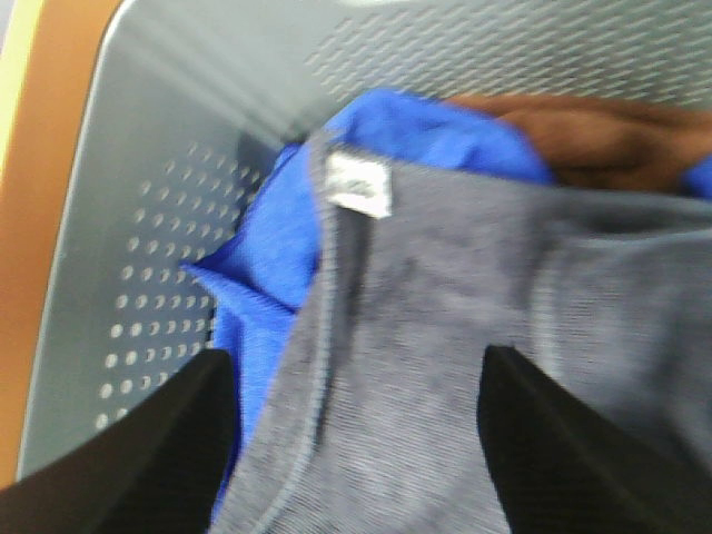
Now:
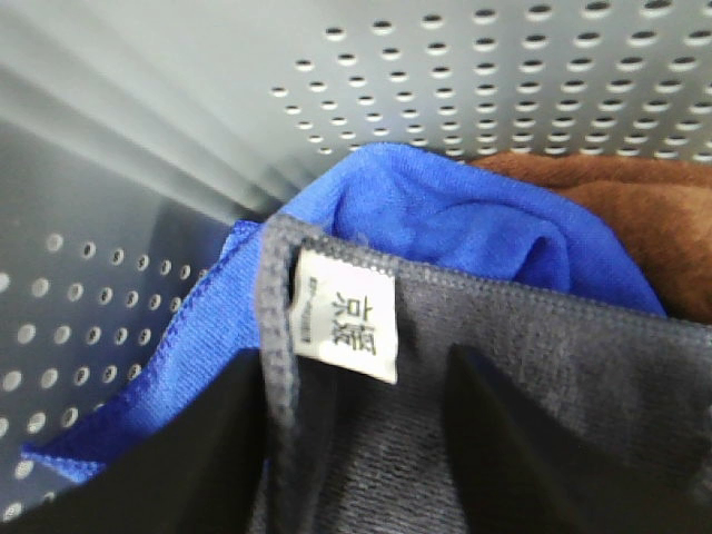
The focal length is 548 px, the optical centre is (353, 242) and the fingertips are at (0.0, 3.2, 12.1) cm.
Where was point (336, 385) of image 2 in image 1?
[357, 223]
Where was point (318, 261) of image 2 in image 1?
[341, 159]
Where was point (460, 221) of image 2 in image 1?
[429, 138]
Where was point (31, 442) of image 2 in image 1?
[184, 261]
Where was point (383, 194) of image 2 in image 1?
[380, 121]
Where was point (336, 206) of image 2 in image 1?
[351, 129]
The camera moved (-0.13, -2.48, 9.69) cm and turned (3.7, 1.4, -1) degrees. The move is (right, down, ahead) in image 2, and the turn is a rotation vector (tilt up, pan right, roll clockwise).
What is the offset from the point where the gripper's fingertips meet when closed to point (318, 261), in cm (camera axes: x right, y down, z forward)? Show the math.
Same point in image 1: (341, 159)
Lens distortion: small
With the camera's turn undone = (341, 159) rotated by (-3.7, -1.4, 1) degrees = (329, 195)
Disparity in y = 195 − 261 = -66 px
Pixels from centre = 195 − 242 = -47 px
Depth = (focal length × move down − pixels from centre × move ahead) ÷ disparity = (548 × (-2.48) − (-47) × 9.69) ÷ (-66) = (-1359.04 − (-455.43)) ÷ (-66) = -903.61 ÷ (-66) = 13.7 cm
Right of the camera = (x − centre x) × depth ÷ focal length = (318 − 353) × 13.7 ÷ 548 = -0.9 cm
Down from the camera = (y − centre y) × depth ÷ focal length = (261 − 242) × 13.7 ÷ 548 = 0.5 cm
Offset = (right, down, depth) − fingertips = (-0.9, 0.5, 13.7) − (0.0, 3.2, 12.1) = (-0.9, -2.7, 1.6) cm
Is that point where the fingertips would close? no
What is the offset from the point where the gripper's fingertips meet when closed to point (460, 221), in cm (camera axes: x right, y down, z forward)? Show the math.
Same point in image 1: (429, 138)
Lens distortion: small
With the camera's turn undone = (429, 138) rotated by (-3.7, -1.4, 1) degrees = (416, 176)
Disparity in y = 176 − 221 = -45 px
Pixels from centre = 176 − 242 = -66 px
Depth = (focal length × move down − pixels from centre × move ahead) ÷ disparity = (548 × (-2.48) − (-66) × 9.69) ÷ (-45) = (-1359.04 − (-639.54)) ÷ (-45) = -719.5 ÷ (-45) = 16.0 cm
Right of the camera = (x − centre x) × depth ÷ focal length = (460 − 353) × 16.0 ÷ 548 = 3.1 cm
Down from the camera = (y − centre y) × depth ÷ focal length = (221 − 242) × 16.0 ÷ 548 = -0.6 cm
Offset = (right, down, depth) − fingertips = (3.1, -0.6, 16.0) − (0.0, 3.2, 12.1) = (3.1, -3.8, 3.9) cm
Is that point where the fingertips would close? no
